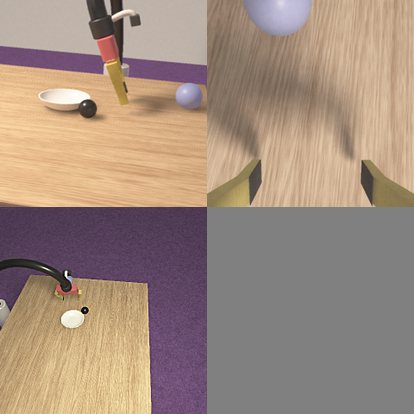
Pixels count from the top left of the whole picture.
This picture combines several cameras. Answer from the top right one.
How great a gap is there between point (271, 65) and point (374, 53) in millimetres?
116

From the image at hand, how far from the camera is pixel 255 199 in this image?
18.4 cm

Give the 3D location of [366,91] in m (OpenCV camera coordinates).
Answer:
(0.059, -0.012, 0.210)

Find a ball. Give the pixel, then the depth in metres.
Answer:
(278,15), 0.177 metres

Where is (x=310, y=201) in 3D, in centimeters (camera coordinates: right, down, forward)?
(0.0, 9.0, 18.3)

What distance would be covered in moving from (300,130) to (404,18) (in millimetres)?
177

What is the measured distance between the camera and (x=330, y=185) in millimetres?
187

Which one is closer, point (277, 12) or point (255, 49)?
point (277, 12)

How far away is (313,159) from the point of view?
19.3 centimetres

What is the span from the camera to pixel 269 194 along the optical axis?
0.608ft

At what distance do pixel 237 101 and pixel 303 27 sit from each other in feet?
0.37

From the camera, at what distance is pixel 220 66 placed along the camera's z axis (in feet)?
0.72

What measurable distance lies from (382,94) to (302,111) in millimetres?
85

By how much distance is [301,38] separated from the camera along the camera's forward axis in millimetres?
226

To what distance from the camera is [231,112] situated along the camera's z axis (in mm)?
205

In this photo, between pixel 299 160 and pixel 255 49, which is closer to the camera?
pixel 299 160

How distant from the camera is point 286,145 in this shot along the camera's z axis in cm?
19.6
